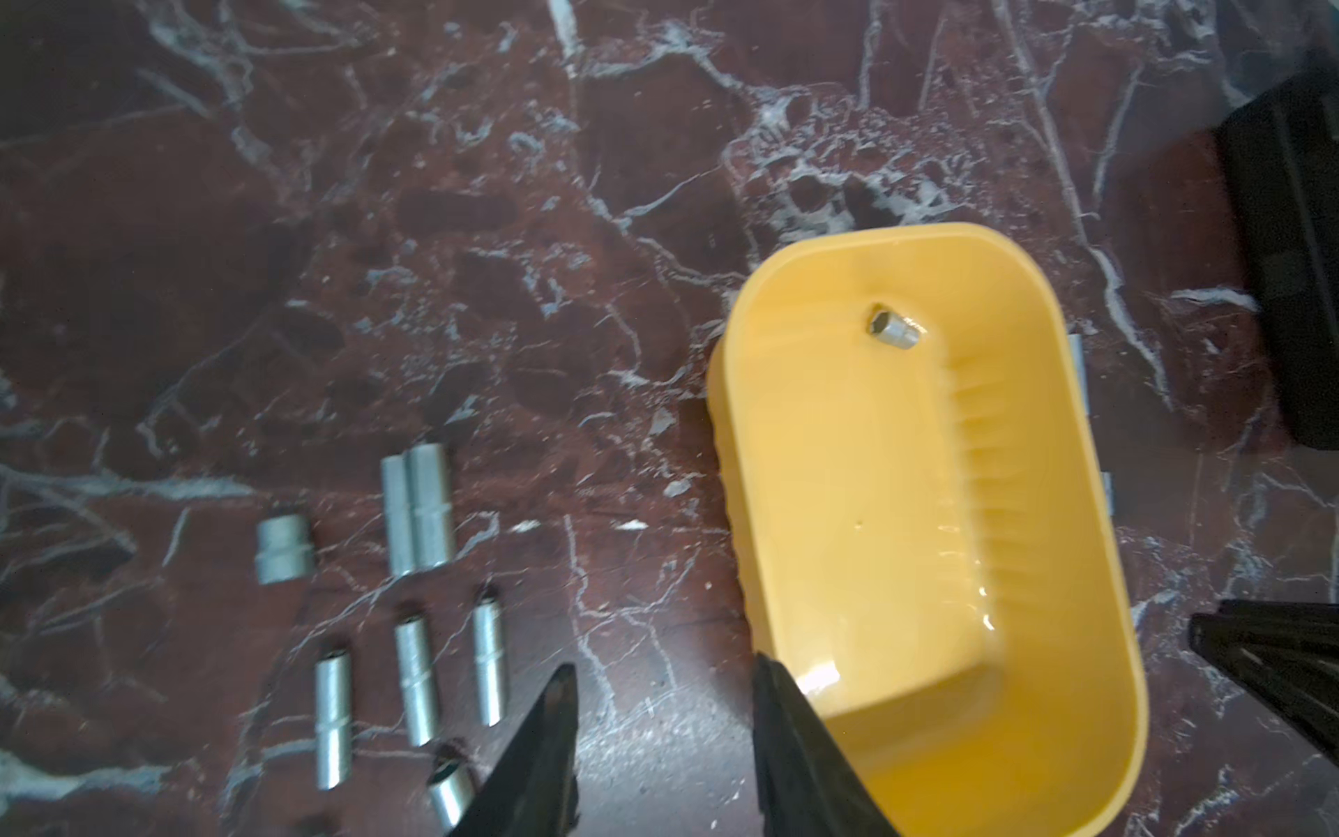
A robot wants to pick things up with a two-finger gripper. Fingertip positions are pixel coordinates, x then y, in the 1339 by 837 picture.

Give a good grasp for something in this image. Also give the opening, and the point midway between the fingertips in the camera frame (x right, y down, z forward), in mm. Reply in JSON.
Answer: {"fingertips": [[360, 515], [479, 498]], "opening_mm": 48, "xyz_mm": [-108, 37, 206]}

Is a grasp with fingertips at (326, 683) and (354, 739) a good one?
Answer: No

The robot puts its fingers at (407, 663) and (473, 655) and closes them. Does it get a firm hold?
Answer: No

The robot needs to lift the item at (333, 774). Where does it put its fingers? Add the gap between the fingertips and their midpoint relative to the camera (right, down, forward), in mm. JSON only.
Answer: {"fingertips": [[292, 717], [384, 703]], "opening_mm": 33, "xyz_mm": [-135, 113, 193]}

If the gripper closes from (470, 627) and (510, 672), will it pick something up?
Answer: No

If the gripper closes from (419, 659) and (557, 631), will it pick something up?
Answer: No

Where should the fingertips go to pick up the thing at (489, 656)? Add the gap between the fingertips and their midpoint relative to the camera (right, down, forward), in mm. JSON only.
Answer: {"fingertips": [[451, 663], [528, 647]], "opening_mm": 32, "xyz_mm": [-78, 99, 207]}

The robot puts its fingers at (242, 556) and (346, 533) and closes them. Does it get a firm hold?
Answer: Yes

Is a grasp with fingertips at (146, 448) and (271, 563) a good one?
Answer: No

